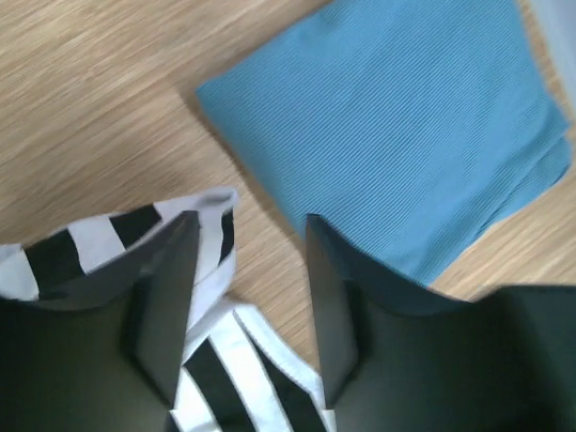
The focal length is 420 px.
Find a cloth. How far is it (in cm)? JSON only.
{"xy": [397, 117], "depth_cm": 21.0}
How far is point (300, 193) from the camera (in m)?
0.208
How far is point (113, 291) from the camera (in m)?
0.079
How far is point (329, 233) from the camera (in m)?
0.123
